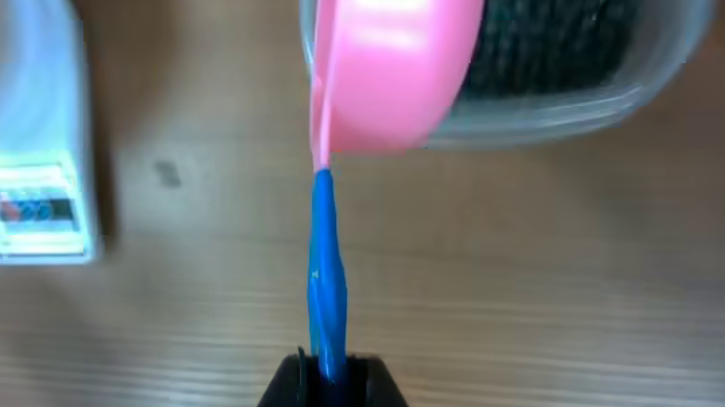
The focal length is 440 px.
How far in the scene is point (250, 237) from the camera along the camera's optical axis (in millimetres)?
285

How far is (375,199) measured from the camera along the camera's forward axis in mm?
272

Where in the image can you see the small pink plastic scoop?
[390, 65]

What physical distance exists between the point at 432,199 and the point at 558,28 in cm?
10.9

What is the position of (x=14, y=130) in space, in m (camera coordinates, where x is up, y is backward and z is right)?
(0.048, -0.270, -0.227)

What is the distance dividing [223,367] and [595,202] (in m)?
0.257

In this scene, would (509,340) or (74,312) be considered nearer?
(509,340)

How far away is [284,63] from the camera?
0.907 ft

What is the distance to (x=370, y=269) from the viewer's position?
274mm

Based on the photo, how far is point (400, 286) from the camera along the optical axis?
272 mm

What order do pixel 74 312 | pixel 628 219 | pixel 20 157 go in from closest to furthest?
pixel 628 219 < pixel 20 157 < pixel 74 312

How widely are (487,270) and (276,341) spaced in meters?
0.144

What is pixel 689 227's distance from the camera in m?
0.247

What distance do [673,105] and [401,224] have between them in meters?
0.161

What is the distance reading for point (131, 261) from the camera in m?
0.299

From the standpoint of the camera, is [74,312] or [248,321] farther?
[74,312]

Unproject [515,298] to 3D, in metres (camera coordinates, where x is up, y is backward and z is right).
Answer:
(-0.057, -0.262, 0.091)

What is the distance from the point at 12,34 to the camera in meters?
0.245

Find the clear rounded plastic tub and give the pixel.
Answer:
[557,112]
